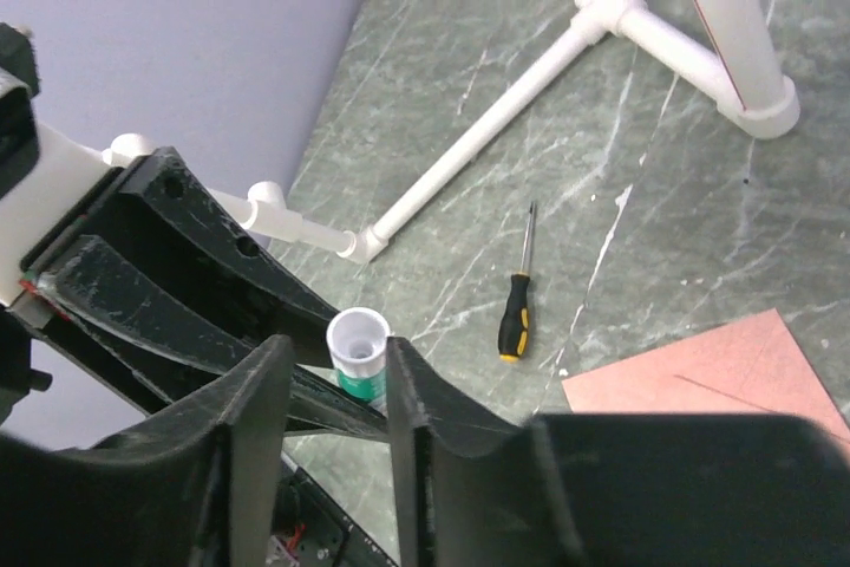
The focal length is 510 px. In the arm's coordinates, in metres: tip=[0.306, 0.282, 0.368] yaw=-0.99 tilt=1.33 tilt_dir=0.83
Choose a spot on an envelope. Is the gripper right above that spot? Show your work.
Envelope: at (737, 369)
Spot straight below the gripper: (364, 351)
Gap right in the image ≈ 0.042 m
Gap up in the image ≈ 0.035 m (measured parallel to the ground, though from here the point appears below the landing spot)
Image right, in the arm's axes = (cos(yaw), sin(yaw)) = (cos(-0.99), sin(-0.99)) = (0.549, -0.836)
Image up, in the arm's axes = (-sin(yaw), cos(yaw)) = (0.836, 0.549)
Move = gap right × image right + gap up × image up = 0.042 × (0.549, -0.836) + 0.035 × (0.836, 0.549) = (0.052, -0.016) m
New position = tip + move = (0.306, 0.282) + (0.052, -0.016) = (0.358, 0.266) m
Distance to move = √(0.052² + (-0.016)²) = 0.054 m
Lined up (within 0.02 m)? 0.054 ≥ 0.02, so no
